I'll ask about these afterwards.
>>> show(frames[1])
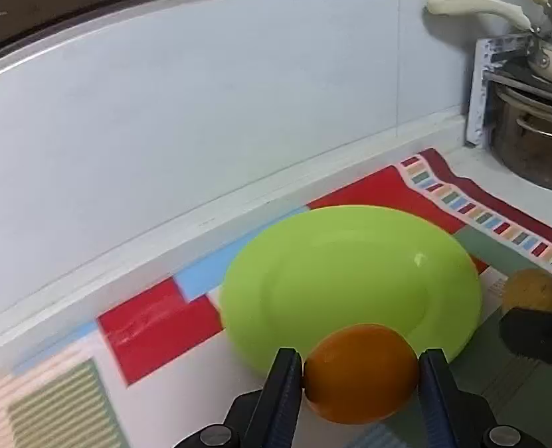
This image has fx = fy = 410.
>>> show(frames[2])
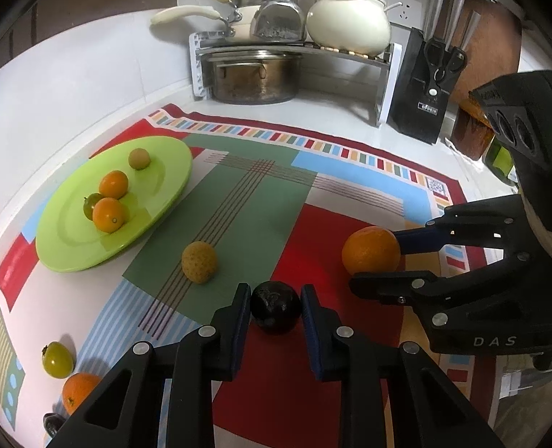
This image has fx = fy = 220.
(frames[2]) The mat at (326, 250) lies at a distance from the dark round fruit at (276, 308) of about 76 millimetres.
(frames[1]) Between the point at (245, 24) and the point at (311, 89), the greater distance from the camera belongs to the point at (311, 89).
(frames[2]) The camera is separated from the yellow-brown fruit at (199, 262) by 135 millimetres.
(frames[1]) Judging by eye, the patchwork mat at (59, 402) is 294 millimetres from the camera.
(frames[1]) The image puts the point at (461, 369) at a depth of 266 millimetres.
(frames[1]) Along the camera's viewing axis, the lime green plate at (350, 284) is 351 millimetres out.
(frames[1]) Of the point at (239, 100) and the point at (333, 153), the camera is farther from the point at (333, 153).
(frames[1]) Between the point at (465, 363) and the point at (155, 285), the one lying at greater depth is the point at (155, 285).
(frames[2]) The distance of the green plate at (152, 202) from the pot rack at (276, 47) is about 331 millimetres.
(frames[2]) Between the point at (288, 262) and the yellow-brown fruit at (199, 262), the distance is 63 millimetres.
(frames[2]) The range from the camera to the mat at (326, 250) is 168 millimetres.
